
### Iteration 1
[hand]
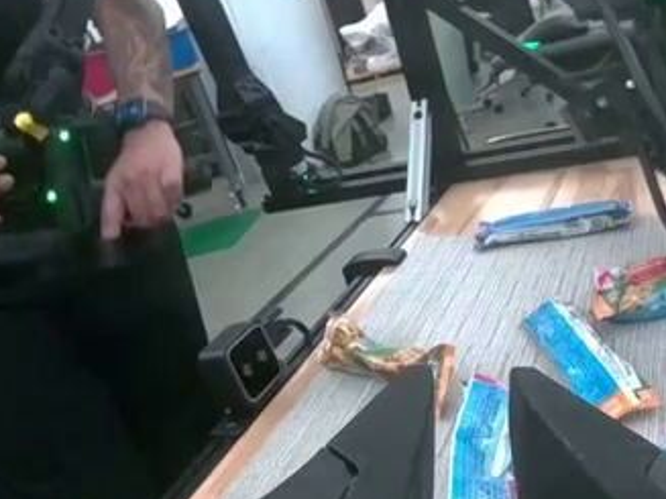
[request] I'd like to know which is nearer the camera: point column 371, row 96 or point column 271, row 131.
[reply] point column 271, row 131
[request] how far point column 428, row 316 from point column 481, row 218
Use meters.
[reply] 0.191
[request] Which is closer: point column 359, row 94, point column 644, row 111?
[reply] point column 644, row 111
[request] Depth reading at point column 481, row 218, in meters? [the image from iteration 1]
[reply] 0.660
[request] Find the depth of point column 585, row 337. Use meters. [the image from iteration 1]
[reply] 0.378

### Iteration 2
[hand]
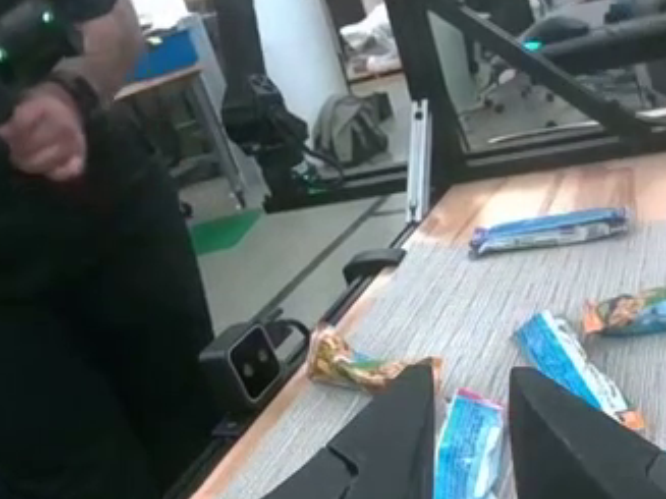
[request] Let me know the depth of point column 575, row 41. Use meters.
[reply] 1.060
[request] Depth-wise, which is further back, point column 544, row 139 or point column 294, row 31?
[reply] point column 294, row 31
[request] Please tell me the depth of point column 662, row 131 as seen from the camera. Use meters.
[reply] 0.664
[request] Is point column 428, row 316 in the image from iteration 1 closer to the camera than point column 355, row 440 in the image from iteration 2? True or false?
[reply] false
